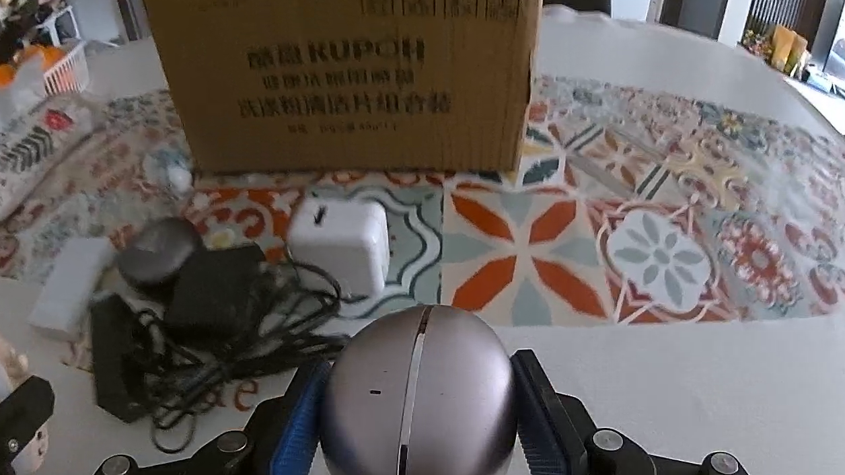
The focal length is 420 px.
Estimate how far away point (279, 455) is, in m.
0.07
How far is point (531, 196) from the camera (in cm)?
26.0
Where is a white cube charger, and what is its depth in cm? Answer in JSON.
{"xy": [338, 242], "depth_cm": 18.2}
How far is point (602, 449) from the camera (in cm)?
6.9
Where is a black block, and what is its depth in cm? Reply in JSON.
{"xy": [116, 364], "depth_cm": 15.5}
